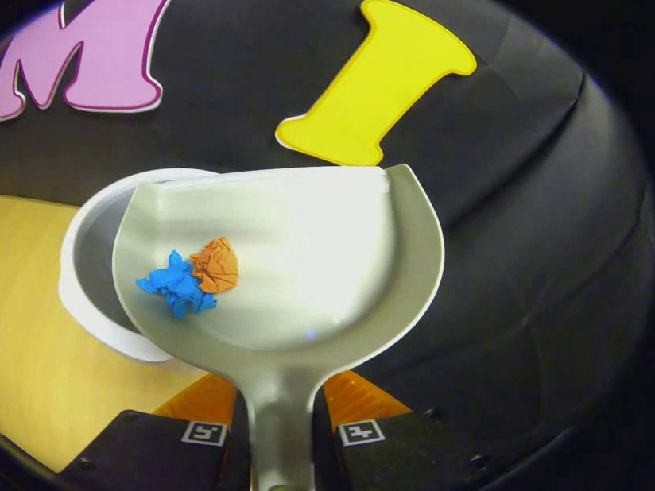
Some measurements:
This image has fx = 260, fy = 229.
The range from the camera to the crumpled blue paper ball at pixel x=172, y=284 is 5.3 in.
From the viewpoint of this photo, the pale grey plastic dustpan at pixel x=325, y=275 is 6.2 in away.
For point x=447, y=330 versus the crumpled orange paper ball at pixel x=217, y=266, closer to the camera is the crumpled orange paper ball at pixel x=217, y=266.
